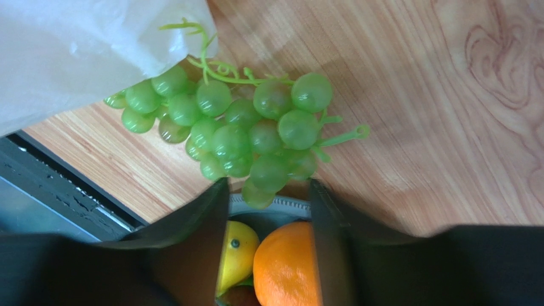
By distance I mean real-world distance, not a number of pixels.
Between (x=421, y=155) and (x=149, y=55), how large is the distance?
0.153m

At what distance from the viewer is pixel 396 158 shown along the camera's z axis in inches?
6.44

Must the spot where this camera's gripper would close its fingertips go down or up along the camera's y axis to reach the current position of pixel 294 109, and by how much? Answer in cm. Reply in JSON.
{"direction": "up", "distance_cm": 3.6}

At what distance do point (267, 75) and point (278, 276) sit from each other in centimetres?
12.3

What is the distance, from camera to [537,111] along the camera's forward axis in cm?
12.3

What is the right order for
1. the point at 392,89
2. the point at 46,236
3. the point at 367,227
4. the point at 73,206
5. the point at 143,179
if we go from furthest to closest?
the point at 73,206, the point at 143,179, the point at 392,89, the point at 367,227, the point at 46,236

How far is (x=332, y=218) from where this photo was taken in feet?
0.291

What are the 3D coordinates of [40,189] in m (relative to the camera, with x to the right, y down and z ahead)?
(-0.307, 0.050, 0.365)

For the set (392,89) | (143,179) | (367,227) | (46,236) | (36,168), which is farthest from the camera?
(36,168)

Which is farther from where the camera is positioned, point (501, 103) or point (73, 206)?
point (73, 206)

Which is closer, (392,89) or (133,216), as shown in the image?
(392,89)

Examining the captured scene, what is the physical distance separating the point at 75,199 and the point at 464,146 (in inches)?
16.62

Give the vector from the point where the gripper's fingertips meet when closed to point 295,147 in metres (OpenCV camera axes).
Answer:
(0.013, -0.019, -0.027)

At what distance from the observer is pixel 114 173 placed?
28.4cm

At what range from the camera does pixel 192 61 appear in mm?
149

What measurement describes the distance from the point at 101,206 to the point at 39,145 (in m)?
0.101

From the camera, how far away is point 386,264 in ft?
0.158

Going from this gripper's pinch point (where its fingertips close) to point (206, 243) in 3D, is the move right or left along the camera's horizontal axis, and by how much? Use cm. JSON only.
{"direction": "left", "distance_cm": 2.1}

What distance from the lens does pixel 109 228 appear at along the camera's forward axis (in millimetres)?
390

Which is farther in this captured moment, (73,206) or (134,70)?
(73,206)

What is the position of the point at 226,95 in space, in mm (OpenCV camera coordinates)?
(-21, -28, 137)

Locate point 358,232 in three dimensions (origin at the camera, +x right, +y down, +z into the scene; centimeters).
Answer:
(2.5, 2.2, 7.4)

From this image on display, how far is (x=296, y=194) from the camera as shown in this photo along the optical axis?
7.98 inches

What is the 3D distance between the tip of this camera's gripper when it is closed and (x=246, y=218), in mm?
87

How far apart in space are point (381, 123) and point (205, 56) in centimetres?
10.0

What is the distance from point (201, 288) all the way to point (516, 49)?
0.151 metres

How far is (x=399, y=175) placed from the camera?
171mm
